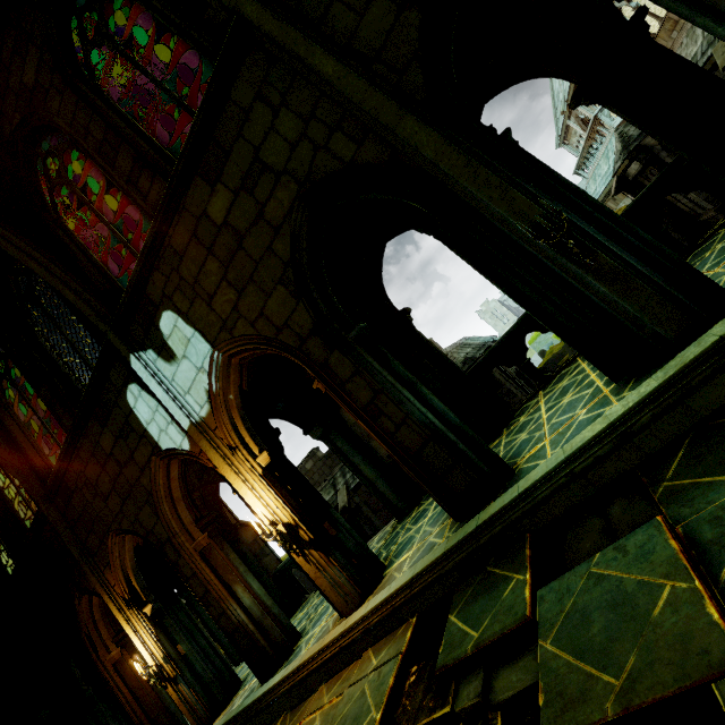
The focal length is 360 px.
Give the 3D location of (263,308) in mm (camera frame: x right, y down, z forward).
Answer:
(-1586, -861, 5801)

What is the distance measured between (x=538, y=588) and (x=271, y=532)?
4.28m

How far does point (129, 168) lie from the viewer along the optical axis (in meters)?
6.48

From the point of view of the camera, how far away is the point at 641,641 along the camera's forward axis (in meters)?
1.90

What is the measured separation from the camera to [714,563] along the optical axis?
6.68ft

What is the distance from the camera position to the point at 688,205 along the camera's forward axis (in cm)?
1675

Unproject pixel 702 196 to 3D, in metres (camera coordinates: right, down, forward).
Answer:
(14.54, -7.09, 15.48)

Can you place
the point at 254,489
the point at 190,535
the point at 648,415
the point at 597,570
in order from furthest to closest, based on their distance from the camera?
1. the point at 190,535
2. the point at 254,489
3. the point at 648,415
4. the point at 597,570

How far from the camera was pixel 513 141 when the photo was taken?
4.22m

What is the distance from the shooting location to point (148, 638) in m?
8.71

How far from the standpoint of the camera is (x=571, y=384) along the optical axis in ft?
19.7

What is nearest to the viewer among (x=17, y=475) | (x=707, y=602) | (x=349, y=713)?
(x=707, y=602)

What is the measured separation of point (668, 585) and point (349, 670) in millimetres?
4476

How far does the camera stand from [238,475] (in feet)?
21.2

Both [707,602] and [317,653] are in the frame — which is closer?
[707,602]

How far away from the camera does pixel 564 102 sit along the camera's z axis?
2298cm

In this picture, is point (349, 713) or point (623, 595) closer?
point (623, 595)

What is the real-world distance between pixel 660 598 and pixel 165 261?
7.56 m

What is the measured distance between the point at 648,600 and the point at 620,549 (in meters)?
0.51

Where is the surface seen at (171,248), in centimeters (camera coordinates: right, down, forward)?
(-338, -202, 642)

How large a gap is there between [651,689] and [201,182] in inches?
288

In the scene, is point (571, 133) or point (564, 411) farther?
point (571, 133)

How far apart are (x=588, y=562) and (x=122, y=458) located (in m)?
8.80
